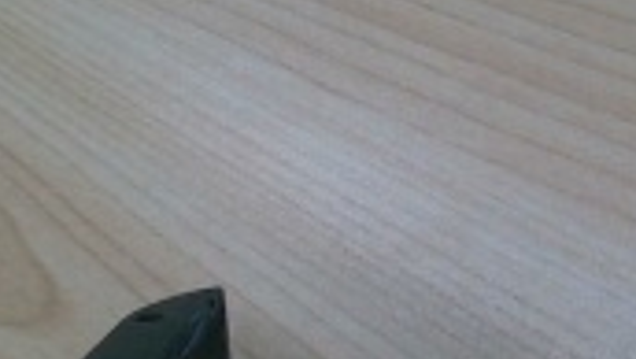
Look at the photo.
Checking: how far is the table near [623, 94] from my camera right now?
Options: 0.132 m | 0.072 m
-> 0.132 m
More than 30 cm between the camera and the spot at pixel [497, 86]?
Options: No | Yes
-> No
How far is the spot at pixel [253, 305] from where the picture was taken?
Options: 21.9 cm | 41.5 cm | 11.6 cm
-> 11.6 cm
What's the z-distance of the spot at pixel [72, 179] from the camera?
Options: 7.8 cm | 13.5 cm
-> 13.5 cm
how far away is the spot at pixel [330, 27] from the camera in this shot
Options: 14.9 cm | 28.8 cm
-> 14.9 cm
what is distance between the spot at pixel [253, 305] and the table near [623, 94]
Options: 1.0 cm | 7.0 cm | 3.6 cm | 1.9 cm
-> 7.0 cm
